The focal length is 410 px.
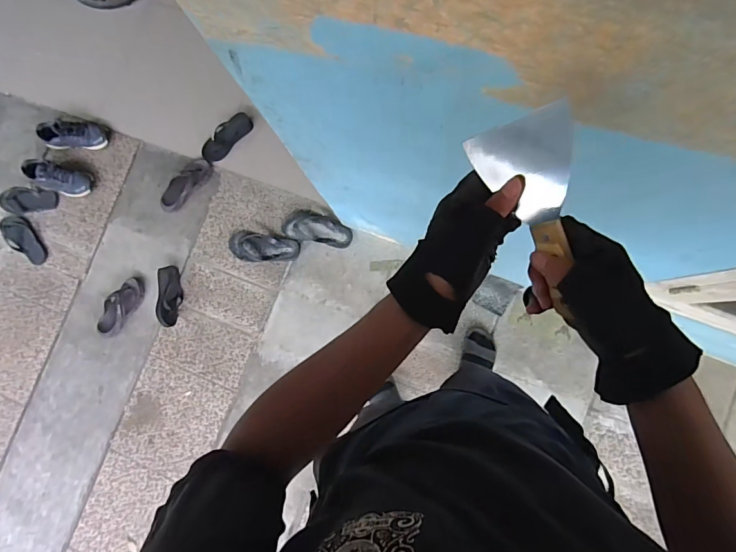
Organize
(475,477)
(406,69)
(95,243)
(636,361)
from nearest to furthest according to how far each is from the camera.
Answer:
(475,477) → (636,361) → (406,69) → (95,243)

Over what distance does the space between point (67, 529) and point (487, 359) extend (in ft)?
5.925

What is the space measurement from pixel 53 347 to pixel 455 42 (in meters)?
2.054

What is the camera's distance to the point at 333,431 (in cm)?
41.3

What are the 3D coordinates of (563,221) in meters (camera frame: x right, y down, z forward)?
(0.180, -0.050, 0.374)

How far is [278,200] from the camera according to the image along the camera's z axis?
1.687 meters

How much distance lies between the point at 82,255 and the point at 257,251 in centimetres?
81.6

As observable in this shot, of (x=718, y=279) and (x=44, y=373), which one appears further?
(x=44, y=373)

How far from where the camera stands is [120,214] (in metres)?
1.792

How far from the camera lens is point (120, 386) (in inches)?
66.77

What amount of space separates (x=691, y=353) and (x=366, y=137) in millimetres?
543

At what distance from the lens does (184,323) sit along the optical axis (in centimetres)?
167.4

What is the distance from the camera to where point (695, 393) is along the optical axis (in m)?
0.343

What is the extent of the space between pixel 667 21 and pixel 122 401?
1976mm

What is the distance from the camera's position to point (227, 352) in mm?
1645

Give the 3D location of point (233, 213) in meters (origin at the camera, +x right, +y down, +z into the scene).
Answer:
(-0.562, -0.262, 1.703)

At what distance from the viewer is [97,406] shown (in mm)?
1685

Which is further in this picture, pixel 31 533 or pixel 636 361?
pixel 31 533

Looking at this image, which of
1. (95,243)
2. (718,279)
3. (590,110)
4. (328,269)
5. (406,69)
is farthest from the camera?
(95,243)

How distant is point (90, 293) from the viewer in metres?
1.729

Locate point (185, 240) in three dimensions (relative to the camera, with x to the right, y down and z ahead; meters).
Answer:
(-0.751, -0.147, 1.680)

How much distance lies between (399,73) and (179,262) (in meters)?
1.460

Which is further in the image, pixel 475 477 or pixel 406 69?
pixel 406 69
